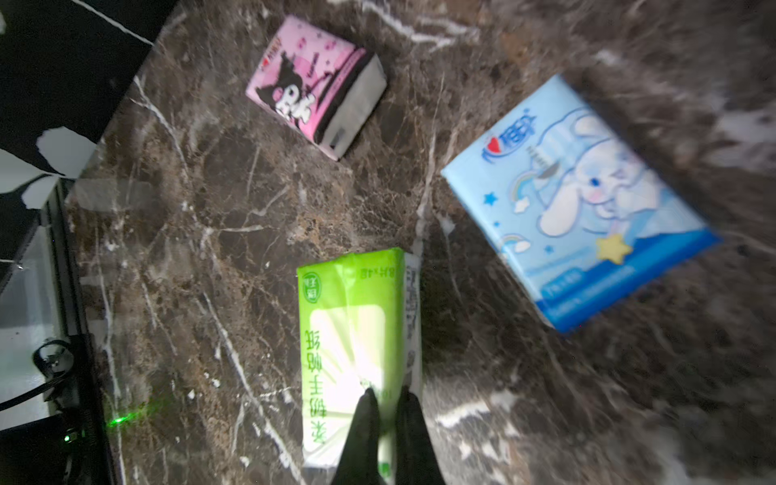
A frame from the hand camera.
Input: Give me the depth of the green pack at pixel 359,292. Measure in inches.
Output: about 3.9 in
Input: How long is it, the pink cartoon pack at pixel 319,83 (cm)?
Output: about 7.4 cm
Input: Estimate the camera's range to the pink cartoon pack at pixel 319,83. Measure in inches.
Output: about 5.7 in
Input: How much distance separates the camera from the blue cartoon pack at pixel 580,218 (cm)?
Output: about 9.2 cm
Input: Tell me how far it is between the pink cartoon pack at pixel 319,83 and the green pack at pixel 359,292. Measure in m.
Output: about 0.111 m
